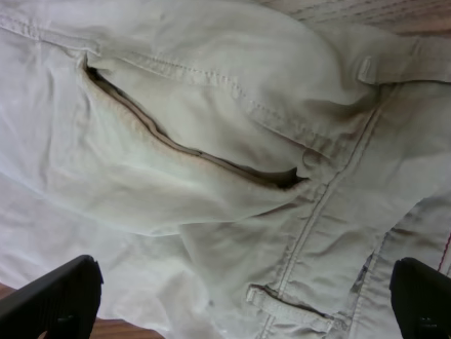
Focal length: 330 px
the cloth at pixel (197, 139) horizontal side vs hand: Left
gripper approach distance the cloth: 0.130 m
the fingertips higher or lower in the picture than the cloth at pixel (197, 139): Lower
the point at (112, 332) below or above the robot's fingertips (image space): Below
